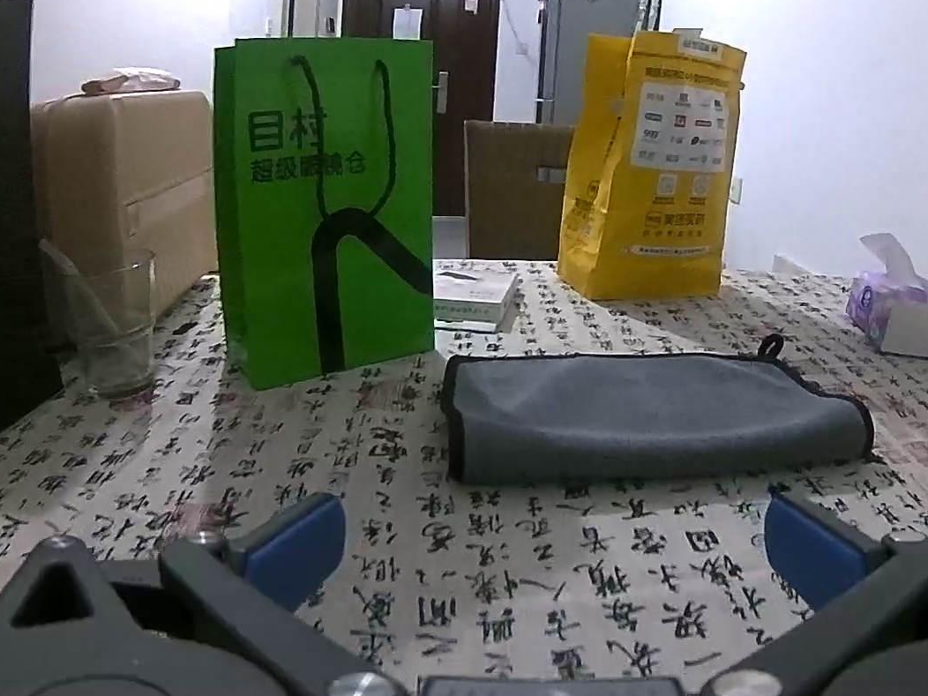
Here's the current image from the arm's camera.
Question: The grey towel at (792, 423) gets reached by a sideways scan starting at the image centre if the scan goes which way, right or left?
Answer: right

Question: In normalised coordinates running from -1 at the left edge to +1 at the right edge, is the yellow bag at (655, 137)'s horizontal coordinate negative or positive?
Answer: positive

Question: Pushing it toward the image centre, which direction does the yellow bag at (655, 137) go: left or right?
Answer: left

